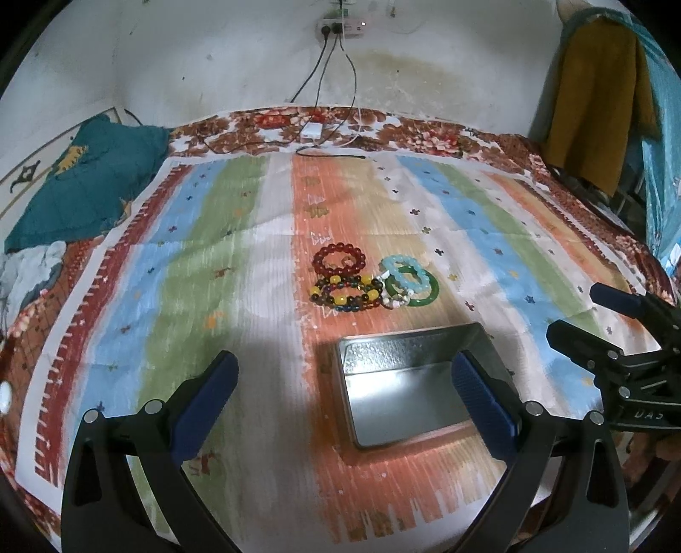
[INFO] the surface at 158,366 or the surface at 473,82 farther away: The surface at 473,82.
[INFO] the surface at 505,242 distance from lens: 46.2cm.
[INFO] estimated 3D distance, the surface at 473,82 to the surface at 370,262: 114.4cm.
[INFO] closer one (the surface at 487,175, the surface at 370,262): The surface at 370,262.
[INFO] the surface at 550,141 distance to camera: 84.5cm.
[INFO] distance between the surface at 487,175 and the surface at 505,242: 44.3cm.
